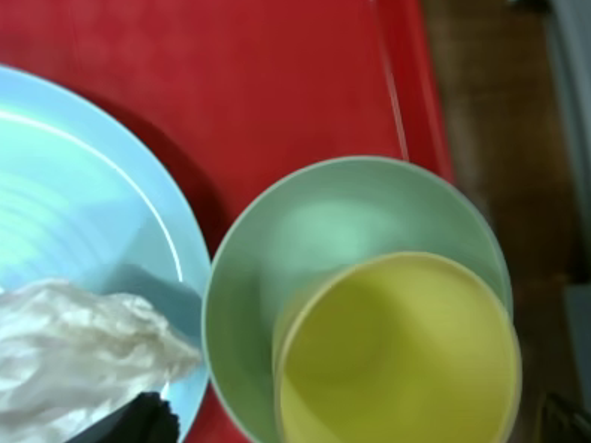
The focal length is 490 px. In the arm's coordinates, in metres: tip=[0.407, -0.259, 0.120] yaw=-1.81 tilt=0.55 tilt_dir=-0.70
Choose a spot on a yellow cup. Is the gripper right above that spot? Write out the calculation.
Yellow cup: at (396, 340)
Spot straight below the gripper: (285, 338)
Gap right in the image ~ 0.043 m
Gap up in the image ~ -0.001 m
Image right, in the arm's axes = (cos(yaw), sin(yaw)) = (cos(-1.81), sin(-1.81)) = (-0.237, -0.972)
Image up, in the arm's axes = (-sin(yaw), cos(yaw)) = (0.972, -0.237)
Move = gap right * image right + gap up * image up = 0.043 * (-0.237, -0.972) + (-0.001) * (0.972, -0.237) = (-0.011, -0.042) m
New position = tip + move = (0.407, -0.259) + (-0.011, -0.042) = (0.396, -0.301) m
Length of the move = sqrt((-0.011)**2 + (-0.042)**2) = 0.043 m
Lined up (within 0.02 m)? 0.043 >= 0.02, so no
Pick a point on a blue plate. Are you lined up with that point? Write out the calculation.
Blue plate: at (29, 194)
Spot straight below the gripper: (285, 338)
Gap right in the image ~ -0.099 m
Gap up in the image ~ 0.056 m
Image right, in the arm's axes = (cos(yaw), sin(yaw)) = (cos(-1.81), sin(-1.81)) = (-0.237, -0.972)
Image up, in the arm's axes = (-sin(yaw), cos(yaw)) = (0.972, -0.237)
Move = gap right * image right + gap up * image up = -0.099 * (-0.237, -0.972) + 0.056 * (0.972, -0.237) = (0.078, 0.083) m
New position = tip + move = (0.407, -0.259) + (0.078, 0.083) = (0.485, -0.176) m
Length of the move = sqrt(0.078**2 + 0.083**2) = 0.114 m
Lined up (within 0.02 m)? 0.114 >= 0.02, so no
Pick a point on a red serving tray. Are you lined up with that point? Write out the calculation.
Red serving tray: at (260, 73)
Spot straight below the gripper: (285, 338)
Gap right in the image ~ -0.011 m
Gap up in the image ~ 0.115 m
Image right, in the arm's axes = (cos(yaw), sin(yaw)) = (cos(-1.81), sin(-1.81)) = (-0.237, -0.972)
Image up, in the arm's axes = (-sin(yaw), cos(yaw)) = (0.972, -0.237)
Move = gap right * image right + gap up * image up = -0.011 * (-0.237, -0.972) + 0.115 * (0.972, -0.237) = (0.114, -0.017) m
New position = tip + move = (0.407, -0.259) + (0.114, -0.017) = (0.521, -0.276) m
Length of the move = sqrt(0.114**2 + (-0.017)**2) = 0.115 m
Lined up (within 0.02 m)? 0.115 >= 0.02, so no
